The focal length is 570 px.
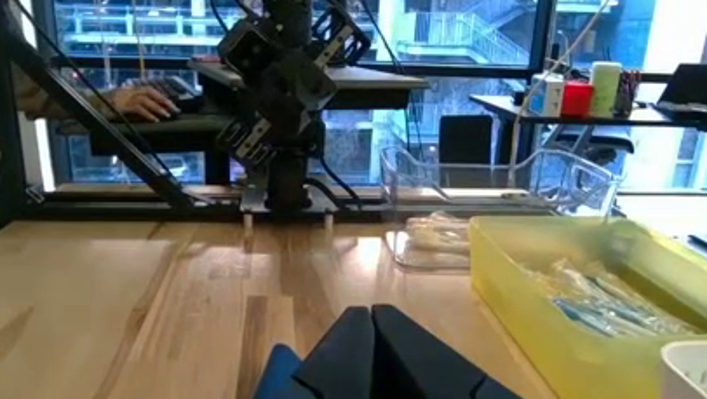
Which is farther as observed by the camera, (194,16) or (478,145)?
(478,145)

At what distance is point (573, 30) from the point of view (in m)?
4.019

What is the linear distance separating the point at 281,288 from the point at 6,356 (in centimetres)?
24.9

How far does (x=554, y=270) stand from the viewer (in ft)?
1.979

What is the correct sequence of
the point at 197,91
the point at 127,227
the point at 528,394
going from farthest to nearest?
the point at 197,91 → the point at 127,227 → the point at 528,394

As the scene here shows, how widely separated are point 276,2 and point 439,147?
3321 millimetres

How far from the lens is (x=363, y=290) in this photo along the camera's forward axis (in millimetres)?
573

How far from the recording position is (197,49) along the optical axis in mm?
3554

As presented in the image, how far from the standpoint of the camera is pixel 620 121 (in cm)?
244.0

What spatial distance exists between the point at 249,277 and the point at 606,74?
2271 millimetres

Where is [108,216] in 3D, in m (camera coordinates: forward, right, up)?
(0.736, -0.327, -0.023)

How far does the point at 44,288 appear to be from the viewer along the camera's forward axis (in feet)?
1.751

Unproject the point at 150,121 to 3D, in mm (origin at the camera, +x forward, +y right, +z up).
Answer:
(1098, -400, 154)

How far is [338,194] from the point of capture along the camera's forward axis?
0.827 meters

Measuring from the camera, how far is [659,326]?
492 millimetres

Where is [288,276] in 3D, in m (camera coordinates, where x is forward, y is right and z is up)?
(0.596, -0.070, -0.082)

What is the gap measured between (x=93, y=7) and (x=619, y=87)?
2.976m

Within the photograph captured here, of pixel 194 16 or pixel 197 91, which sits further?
pixel 194 16

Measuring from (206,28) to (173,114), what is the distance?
260.8 centimetres

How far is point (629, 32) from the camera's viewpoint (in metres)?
4.076

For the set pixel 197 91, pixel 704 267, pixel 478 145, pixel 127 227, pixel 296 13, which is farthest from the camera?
pixel 478 145

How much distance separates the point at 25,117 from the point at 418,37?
3431mm
